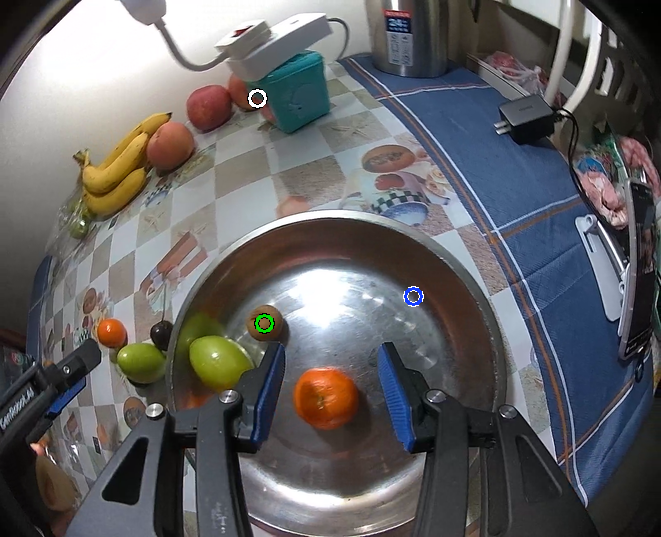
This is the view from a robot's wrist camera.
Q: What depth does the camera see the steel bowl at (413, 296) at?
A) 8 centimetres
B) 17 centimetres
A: B) 17 centimetres
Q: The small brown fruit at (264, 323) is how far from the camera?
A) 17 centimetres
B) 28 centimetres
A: A) 17 centimetres
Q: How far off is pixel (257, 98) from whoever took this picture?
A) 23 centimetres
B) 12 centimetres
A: A) 23 centimetres
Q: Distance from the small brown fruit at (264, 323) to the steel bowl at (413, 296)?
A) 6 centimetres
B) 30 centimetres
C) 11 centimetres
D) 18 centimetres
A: C) 11 centimetres
